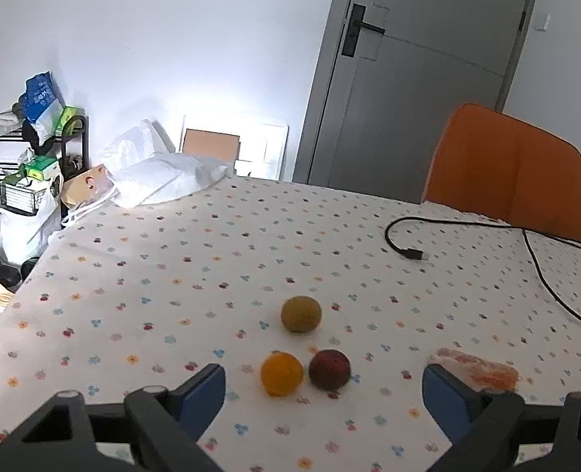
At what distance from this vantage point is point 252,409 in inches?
8.30

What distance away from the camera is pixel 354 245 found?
0.408 m

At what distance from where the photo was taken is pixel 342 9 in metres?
1.441

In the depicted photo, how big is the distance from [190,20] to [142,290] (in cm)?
155.0

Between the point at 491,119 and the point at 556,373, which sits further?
the point at 491,119

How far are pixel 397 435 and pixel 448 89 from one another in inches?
68.09

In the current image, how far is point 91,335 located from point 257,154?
61.44 inches

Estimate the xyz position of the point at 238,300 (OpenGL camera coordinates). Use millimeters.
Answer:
(-40, -48, -297)

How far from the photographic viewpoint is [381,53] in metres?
1.535

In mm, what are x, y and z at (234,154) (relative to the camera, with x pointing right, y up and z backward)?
(-249, 357, -1697)

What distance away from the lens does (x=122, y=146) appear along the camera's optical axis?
146.9 cm

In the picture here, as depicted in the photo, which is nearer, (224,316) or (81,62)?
(224,316)

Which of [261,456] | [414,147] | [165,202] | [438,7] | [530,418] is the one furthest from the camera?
[414,147]

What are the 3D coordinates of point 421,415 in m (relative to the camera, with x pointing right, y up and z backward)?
(0.082, -0.113, -0.222)

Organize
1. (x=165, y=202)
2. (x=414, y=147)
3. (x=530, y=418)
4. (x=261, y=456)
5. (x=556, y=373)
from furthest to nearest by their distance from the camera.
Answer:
(x=414, y=147), (x=165, y=202), (x=556, y=373), (x=261, y=456), (x=530, y=418)

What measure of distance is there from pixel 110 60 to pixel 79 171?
1.787ft

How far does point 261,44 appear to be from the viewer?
1528 millimetres

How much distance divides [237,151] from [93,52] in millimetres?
842

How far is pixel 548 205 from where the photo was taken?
752 millimetres

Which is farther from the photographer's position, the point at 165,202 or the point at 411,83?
the point at 411,83

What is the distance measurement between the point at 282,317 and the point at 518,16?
1.902 metres

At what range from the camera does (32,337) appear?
219 millimetres

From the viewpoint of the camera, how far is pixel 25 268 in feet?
4.280
